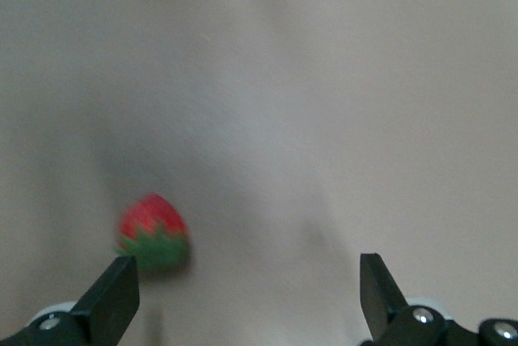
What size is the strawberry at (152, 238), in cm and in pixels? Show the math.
Physical size ≈ 3.6 cm
Opposite edges: (147, 195), (157, 269)
Size in the image = √((157 − 147)² + (269 − 195)²) = 75 px
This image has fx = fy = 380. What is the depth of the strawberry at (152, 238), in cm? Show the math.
Depth = focal length × physical size / size in the image = 380 × 3.6 / 75 = 18.2 cm
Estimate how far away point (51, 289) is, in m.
0.172
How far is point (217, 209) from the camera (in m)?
0.193
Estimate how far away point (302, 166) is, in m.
0.205
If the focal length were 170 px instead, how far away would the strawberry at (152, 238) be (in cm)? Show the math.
Depth = focal length × physical size / size in the image = 170 × 3.6 / 75 = 8.2 cm
